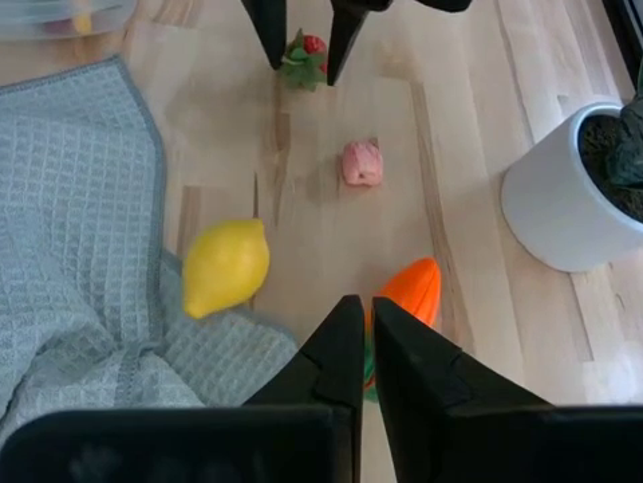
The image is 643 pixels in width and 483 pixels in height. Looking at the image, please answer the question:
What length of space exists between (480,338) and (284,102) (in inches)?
8.20

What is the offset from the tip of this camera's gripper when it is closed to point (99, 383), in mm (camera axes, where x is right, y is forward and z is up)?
(-100, 64, -37)

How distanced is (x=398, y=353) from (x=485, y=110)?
12.88 inches

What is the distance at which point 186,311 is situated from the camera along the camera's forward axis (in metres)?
0.224

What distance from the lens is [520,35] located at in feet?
1.316

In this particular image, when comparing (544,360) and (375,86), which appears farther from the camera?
(375,86)

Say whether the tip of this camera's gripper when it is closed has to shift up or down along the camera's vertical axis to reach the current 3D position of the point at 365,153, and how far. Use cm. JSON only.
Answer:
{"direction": "up", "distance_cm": 7.6}

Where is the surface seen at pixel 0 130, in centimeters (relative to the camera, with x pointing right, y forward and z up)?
(-15.8, 21.9, 5.5)

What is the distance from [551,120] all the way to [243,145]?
26.3 centimetres

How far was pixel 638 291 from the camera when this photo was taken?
0.319 metres

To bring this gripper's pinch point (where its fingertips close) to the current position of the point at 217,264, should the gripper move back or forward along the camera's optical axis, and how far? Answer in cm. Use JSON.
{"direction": "forward", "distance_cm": 11.6}

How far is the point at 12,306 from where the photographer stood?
173 millimetres

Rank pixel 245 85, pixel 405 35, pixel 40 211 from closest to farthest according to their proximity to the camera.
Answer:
pixel 40 211 < pixel 245 85 < pixel 405 35

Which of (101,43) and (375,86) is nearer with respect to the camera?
(101,43)

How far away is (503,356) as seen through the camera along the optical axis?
0.276 m

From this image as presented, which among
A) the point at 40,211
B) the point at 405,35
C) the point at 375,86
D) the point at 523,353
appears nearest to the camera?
the point at 40,211

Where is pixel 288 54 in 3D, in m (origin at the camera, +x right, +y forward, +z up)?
(-0.022, 0.302, 0.129)

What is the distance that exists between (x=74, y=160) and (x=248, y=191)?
97mm

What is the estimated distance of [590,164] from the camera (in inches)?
10.63

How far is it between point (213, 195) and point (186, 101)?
2.83 inches

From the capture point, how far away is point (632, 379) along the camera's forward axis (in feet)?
0.953

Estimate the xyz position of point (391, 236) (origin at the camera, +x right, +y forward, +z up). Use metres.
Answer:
(0.047, 0.291, 0.003)

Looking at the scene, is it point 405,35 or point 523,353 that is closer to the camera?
point 523,353

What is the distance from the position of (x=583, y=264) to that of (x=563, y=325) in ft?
0.145

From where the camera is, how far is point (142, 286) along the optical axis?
233 mm

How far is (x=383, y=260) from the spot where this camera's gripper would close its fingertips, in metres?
0.177

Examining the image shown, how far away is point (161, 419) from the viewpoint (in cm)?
3.6
